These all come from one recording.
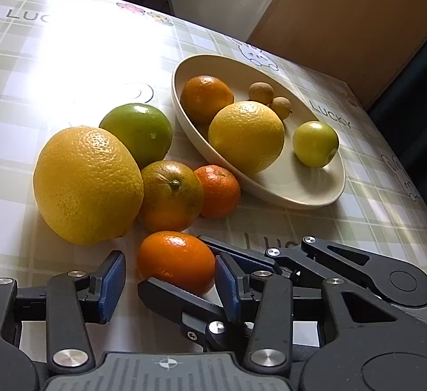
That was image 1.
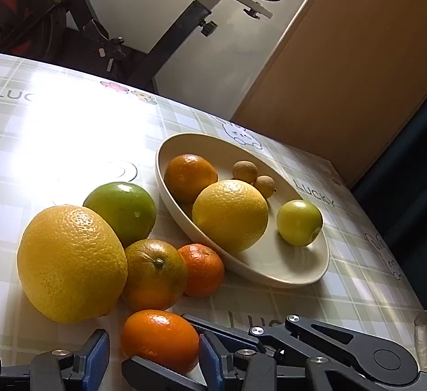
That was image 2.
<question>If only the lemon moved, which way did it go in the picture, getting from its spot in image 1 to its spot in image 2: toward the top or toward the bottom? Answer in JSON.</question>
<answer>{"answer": "toward the bottom"}</answer>
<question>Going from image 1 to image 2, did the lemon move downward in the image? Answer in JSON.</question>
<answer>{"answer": "yes"}</answer>
